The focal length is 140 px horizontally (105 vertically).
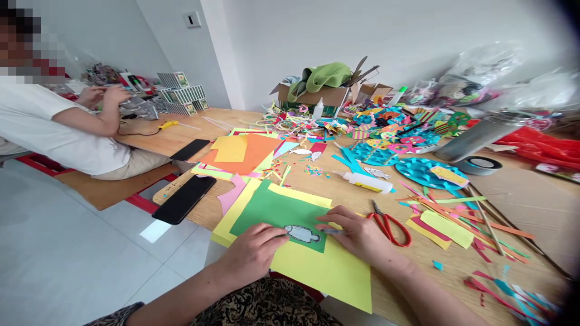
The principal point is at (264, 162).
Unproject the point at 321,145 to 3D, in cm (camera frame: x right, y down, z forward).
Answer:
(21.6, -8.6, 54.1)

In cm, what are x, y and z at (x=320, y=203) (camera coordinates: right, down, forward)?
(13.6, 13.2, 34.7)

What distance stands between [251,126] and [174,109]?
0.571 metres

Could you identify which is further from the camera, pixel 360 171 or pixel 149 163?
pixel 149 163

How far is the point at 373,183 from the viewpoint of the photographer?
1.173ft

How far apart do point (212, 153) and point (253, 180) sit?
0.750 ft

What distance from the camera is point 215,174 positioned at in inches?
17.46

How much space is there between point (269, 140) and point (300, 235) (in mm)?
420

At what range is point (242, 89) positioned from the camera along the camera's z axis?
4.270 ft

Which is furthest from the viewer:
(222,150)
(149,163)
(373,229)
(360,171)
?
(149,163)

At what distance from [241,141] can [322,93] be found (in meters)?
0.447

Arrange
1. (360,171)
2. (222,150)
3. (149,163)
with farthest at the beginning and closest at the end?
(149,163), (222,150), (360,171)

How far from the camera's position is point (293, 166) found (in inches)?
17.96

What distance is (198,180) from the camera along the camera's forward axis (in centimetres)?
42.7

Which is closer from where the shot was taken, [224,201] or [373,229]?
[373,229]

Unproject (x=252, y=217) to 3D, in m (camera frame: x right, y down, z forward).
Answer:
(-0.028, 0.170, 0.330)

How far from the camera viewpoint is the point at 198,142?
608 millimetres

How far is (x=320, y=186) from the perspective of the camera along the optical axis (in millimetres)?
387

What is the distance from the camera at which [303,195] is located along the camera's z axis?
0.366 m

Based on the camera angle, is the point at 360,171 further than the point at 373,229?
Yes

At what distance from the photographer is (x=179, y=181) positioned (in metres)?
0.435

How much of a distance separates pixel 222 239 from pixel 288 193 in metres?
0.200

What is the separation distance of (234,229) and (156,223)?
19.418 ft
